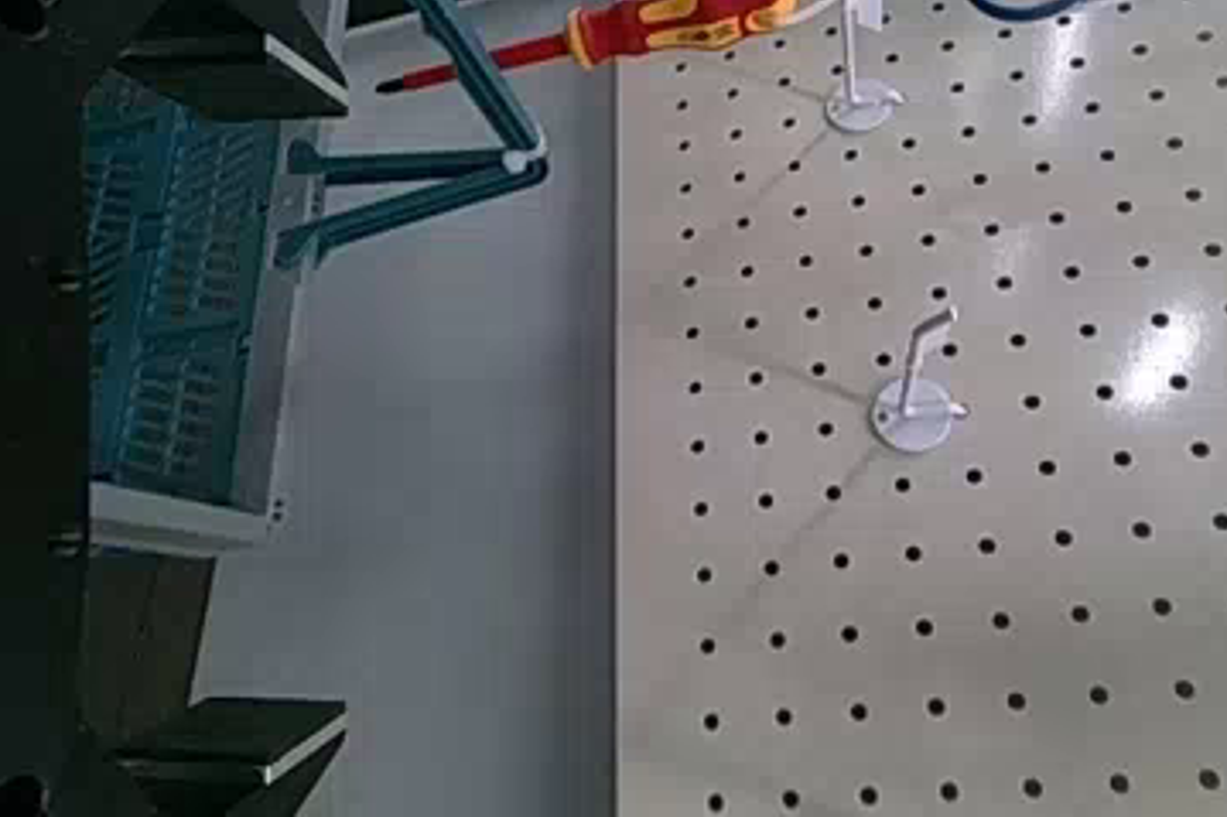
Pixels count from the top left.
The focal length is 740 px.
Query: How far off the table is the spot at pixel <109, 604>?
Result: About 2.1 inches
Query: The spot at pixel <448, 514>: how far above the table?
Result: About 0.0 inches
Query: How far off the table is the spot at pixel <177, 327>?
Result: About 5.0 inches
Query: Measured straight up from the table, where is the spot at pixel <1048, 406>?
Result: About 1.3 inches
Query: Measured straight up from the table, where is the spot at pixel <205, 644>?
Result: About 0.0 inches
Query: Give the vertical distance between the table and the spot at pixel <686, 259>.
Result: About 1.3 inches
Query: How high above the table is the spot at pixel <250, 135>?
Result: About 5.1 inches
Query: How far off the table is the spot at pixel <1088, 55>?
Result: About 1.1 inches
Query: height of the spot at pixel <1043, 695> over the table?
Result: About 1.3 inches
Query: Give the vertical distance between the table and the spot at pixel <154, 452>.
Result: About 4.8 inches
